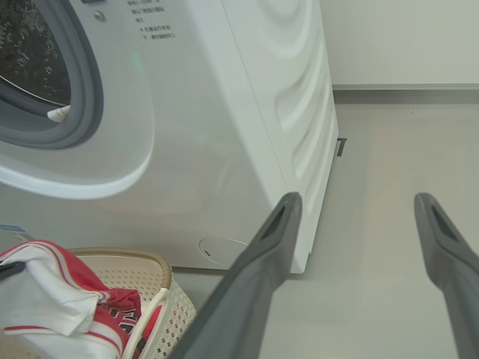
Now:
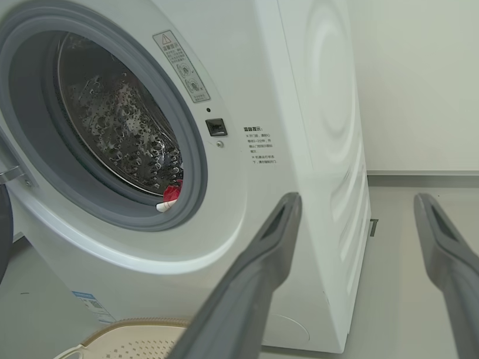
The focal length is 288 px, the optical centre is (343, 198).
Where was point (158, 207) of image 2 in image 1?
[50, 115]
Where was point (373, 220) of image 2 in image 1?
[341, 139]
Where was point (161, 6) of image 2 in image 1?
out of view
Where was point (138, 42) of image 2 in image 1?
out of view
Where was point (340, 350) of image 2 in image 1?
[300, 270]
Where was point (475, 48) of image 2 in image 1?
out of view
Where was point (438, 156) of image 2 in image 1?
[413, 66]
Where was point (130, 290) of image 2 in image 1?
[54, 221]
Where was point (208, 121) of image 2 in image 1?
out of view
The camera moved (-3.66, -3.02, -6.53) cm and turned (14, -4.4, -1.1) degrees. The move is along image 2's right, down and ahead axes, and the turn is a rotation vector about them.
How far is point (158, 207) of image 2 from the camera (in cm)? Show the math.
Match in image 1: (50, 115)
Lens distortion: too large to triangulate
Estimated depth ≈ 42.0 cm
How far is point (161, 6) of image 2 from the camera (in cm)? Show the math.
Match in image 1: out of view, so can't triangulate
Estimated depth ≈ 27.4 cm
